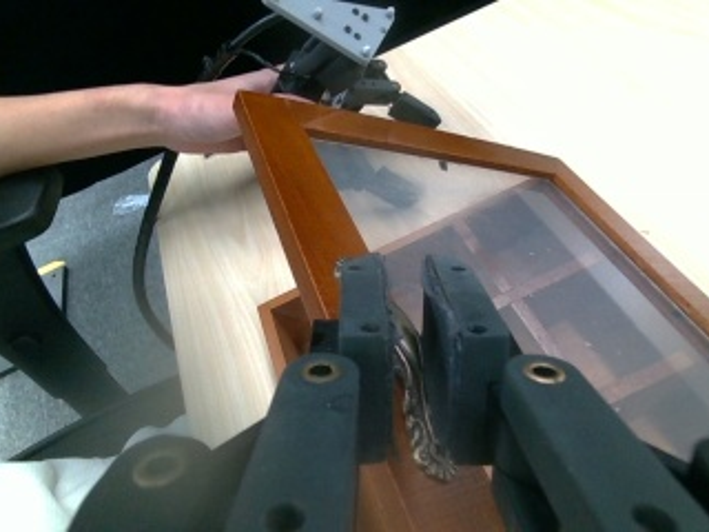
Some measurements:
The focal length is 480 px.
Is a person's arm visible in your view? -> Yes, it is.
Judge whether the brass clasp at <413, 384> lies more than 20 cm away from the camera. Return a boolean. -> False
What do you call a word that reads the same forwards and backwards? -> A word that reads the same in both directions is called a palindrome.
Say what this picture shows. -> It shows a dark gripper at an ornate metal fitting on a wooden box with a see-through lid, with a person's hand near another mechanical device in the background.
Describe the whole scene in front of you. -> My dark gripper fingers are around an ornate metal piece on a reddish-brown wooden box with a clear-paneled lid, which sits on a pale wooden table. A person's arm reaches in from the left toward another dark mechanical device behind the box. Grey flooring and part of a black chair can be seen at the left.
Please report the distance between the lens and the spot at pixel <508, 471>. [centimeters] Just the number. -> 7.4
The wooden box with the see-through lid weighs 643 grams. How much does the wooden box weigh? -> The wooden box weighs 643 grams.
